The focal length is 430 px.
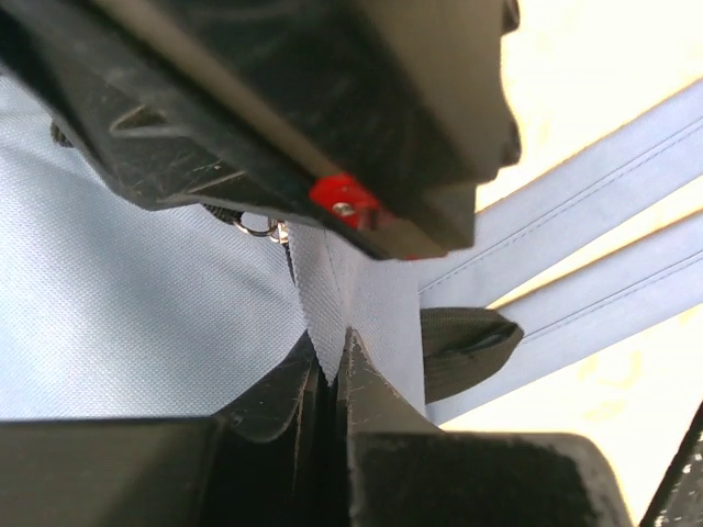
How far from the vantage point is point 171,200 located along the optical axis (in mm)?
106

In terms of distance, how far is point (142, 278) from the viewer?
0.153 metres

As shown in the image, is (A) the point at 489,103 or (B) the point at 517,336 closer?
(A) the point at 489,103

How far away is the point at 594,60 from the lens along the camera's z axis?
229 mm

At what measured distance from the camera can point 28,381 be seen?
0.454 feet

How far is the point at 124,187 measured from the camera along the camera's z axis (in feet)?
0.338

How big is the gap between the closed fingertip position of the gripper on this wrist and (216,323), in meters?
0.046

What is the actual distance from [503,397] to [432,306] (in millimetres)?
65

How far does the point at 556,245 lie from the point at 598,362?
0.228 ft

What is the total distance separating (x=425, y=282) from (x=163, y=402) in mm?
140

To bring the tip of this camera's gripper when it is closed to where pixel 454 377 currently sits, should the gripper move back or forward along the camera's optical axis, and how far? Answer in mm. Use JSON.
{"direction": "forward", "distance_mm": 72}

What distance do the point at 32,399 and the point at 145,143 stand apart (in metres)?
0.107

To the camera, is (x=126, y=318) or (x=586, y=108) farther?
(x=586, y=108)

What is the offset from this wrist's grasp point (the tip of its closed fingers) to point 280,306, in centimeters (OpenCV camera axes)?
(-2.2, -0.9, 1.9)

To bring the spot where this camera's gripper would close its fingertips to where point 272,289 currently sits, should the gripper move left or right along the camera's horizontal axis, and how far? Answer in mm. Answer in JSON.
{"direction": "left", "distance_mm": 26}

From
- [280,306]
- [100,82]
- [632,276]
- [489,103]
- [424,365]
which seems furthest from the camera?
[632,276]

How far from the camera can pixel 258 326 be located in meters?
0.163

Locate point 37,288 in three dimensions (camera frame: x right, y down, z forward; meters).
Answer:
(-0.106, 0.007, 0.140)

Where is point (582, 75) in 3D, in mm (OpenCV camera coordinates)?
(121, -104, 229)

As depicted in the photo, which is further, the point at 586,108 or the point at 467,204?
the point at 586,108

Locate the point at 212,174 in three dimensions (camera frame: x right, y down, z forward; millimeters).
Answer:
(-32, -20, 93)

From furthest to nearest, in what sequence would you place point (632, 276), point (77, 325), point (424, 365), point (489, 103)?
1. point (632, 276)
2. point (424, 365)
3. point (77, 325)
4. point (489, 103)

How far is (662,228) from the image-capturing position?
0.232 m

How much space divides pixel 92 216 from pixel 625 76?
0.265m

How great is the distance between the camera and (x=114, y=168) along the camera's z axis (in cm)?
9.6

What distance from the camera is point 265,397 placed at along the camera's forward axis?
0.086 meters

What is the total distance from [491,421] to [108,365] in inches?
7.54
